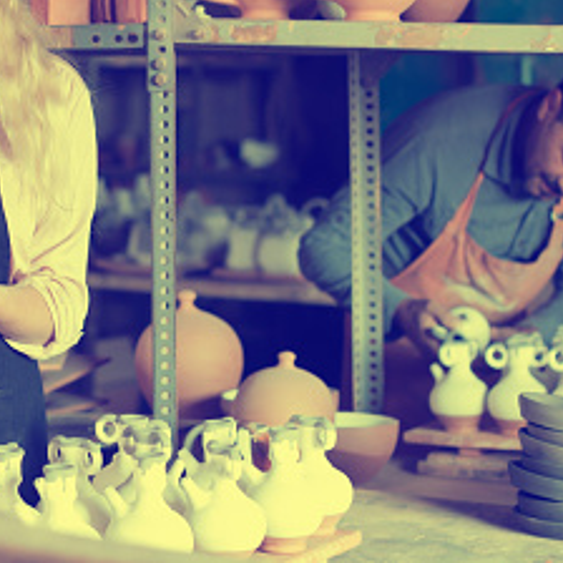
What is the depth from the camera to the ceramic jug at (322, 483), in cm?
232.6
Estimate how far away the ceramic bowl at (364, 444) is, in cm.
275.0
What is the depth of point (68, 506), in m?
2.11
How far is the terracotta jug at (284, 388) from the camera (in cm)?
273.4
